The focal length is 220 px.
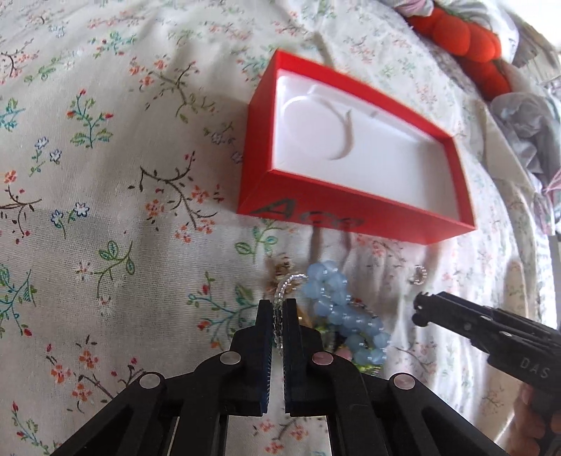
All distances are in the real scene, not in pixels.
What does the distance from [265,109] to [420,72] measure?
40.5cm

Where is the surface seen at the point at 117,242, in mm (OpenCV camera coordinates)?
(-85, 3, 113)

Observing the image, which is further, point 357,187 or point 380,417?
point 357,187

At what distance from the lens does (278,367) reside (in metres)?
0.133

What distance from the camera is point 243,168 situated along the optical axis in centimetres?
15.7

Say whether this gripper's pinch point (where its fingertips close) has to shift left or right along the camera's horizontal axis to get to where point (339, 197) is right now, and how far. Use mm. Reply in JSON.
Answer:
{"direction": "right", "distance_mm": 30}

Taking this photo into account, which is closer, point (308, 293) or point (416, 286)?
point (308, 293)

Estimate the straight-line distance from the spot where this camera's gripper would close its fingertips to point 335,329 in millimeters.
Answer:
50

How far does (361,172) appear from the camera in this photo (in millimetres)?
155

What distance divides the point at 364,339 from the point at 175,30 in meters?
0.299

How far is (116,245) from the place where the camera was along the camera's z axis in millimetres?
113

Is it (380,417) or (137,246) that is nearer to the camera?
(380,417)

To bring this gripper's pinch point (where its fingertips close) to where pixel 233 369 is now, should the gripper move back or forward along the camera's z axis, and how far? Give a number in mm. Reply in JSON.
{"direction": "back", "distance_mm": 64}

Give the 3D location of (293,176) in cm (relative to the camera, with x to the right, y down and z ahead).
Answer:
(0.6, -2.5, 10.8)

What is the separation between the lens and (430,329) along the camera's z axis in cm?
19.0

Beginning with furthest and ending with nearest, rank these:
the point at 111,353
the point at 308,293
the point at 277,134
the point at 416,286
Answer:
the point at 416,286 → the point at 308,293 → the point at 277,134 → the point at 111,353

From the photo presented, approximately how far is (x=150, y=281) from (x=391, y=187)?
16.1 centimetres

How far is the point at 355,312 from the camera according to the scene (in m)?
0.160

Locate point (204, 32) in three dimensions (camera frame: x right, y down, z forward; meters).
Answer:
(-0.074, -0.194, 0.178)

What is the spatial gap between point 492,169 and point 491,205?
15.1 cm

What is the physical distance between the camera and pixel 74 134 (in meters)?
0.110

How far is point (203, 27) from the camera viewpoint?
0.599 feet

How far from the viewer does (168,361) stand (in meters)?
0.111

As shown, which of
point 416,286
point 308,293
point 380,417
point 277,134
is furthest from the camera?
point 416,286

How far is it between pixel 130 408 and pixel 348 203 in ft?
0.427

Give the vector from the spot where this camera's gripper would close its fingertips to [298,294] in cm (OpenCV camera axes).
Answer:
(1.1, 0.1, 2.6)

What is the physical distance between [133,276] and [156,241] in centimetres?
2.3
